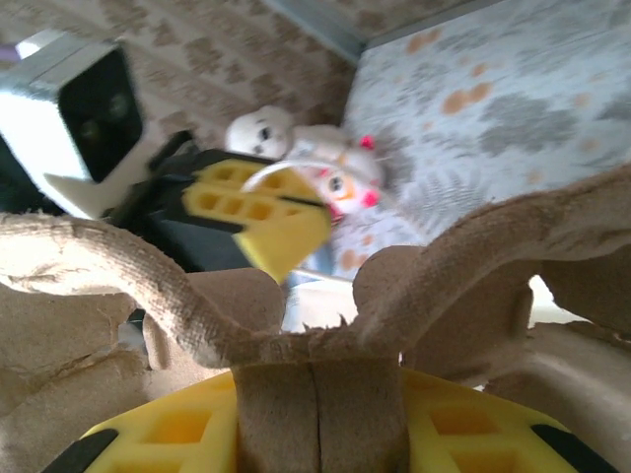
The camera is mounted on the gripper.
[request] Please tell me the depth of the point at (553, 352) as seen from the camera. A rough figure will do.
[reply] ~10 cm
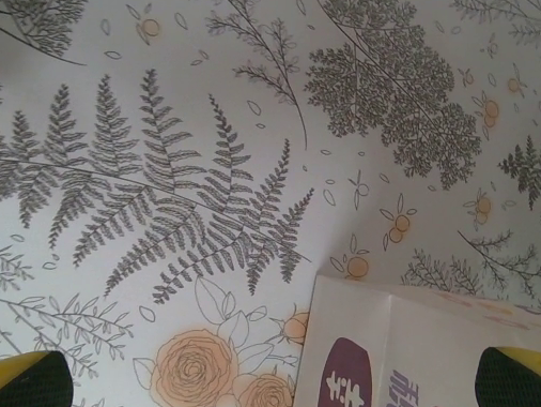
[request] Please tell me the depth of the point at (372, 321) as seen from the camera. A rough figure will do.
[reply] ~16 cm
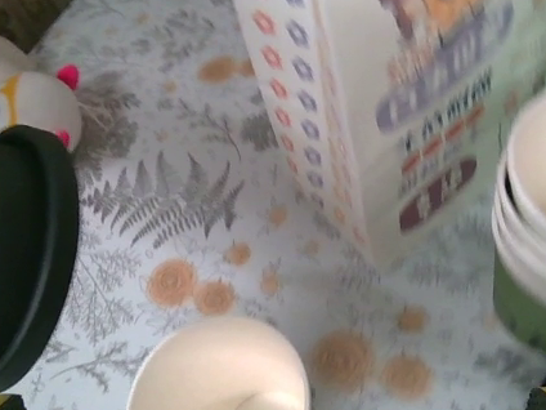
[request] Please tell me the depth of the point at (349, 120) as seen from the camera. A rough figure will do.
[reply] ~23 cm
